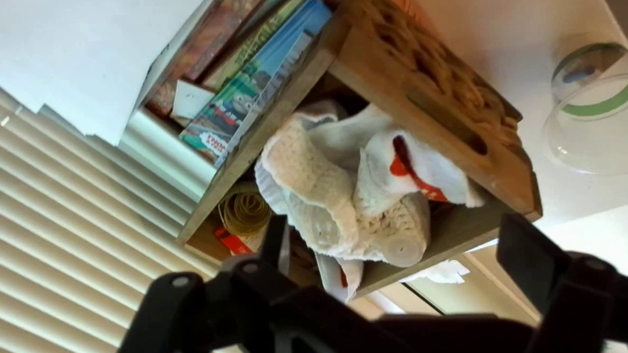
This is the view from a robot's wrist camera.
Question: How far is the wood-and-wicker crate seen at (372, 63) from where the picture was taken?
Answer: 239 millimetres from the camera.

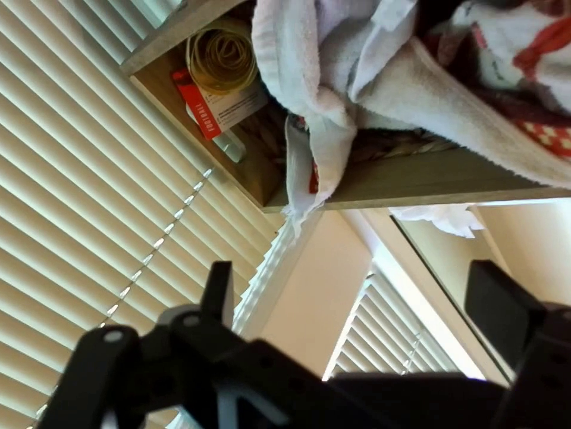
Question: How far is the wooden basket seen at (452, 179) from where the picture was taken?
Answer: 313 millimetres from the camera.

